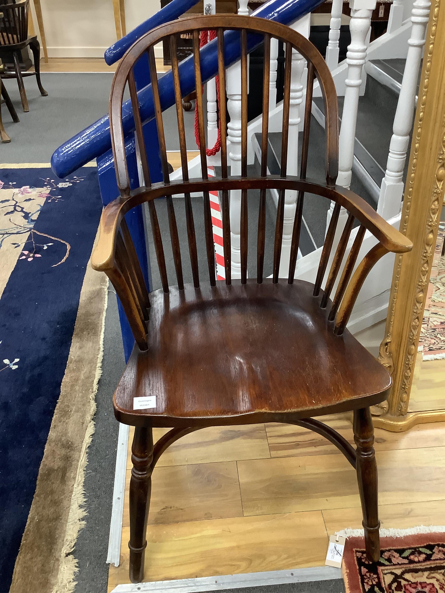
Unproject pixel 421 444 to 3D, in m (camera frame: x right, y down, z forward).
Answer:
(0.57, 0.42, 1.34)

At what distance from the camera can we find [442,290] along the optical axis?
1216 mm

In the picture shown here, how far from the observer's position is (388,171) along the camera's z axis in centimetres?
125

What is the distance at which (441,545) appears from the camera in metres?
1.10

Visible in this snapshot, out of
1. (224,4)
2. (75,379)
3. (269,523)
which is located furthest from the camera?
(224,4)

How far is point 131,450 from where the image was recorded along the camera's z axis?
3.35ft

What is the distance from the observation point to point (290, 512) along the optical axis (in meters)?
1.17

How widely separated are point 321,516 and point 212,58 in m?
1.12

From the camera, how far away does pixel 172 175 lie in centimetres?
241

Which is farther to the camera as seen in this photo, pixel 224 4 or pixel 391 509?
pixel 224 4

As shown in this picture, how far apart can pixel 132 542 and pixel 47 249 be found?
163 centimetres

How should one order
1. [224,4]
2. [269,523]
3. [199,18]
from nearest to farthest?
[199,18], [269,523], [224,4]

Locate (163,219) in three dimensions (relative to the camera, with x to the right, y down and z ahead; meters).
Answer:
(-0.28, -0.36, 2.18)

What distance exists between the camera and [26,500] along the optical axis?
4.03ft

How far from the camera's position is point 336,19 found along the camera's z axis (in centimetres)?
192

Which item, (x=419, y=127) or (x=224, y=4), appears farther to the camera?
(x=224, y=4)

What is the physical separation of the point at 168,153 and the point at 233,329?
2.28m

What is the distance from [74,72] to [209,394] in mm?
5224

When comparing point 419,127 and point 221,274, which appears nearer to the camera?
point 419,127

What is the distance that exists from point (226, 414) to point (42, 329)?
47.4 inches

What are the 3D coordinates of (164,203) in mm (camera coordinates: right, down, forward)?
(-289, -464, 2332)

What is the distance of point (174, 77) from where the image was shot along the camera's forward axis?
3.30ft

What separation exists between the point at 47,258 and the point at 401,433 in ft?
5.54
